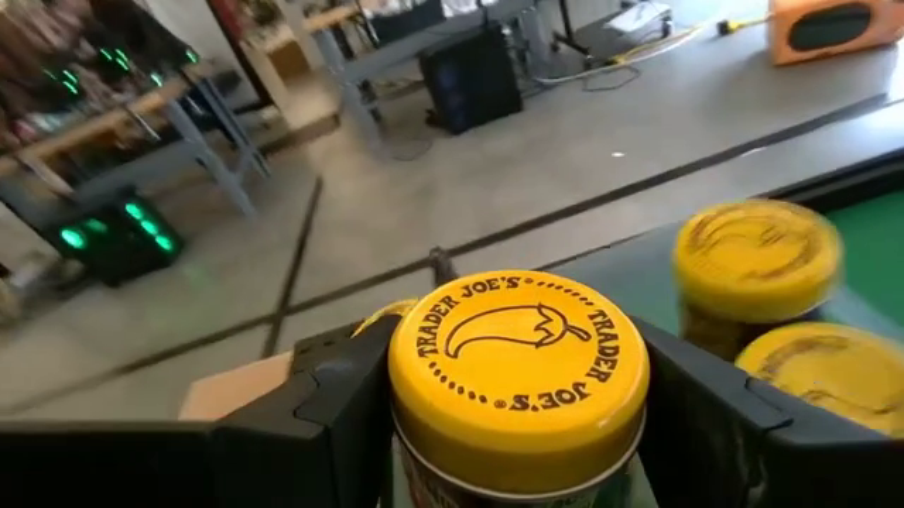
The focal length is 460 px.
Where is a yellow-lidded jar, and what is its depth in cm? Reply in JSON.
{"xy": [827, 361], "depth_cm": 12.5}
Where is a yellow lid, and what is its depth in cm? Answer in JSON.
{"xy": [519, 364], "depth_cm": 8.0}
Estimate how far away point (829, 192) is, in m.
0.292
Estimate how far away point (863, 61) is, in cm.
180.4
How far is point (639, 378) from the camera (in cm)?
7.6
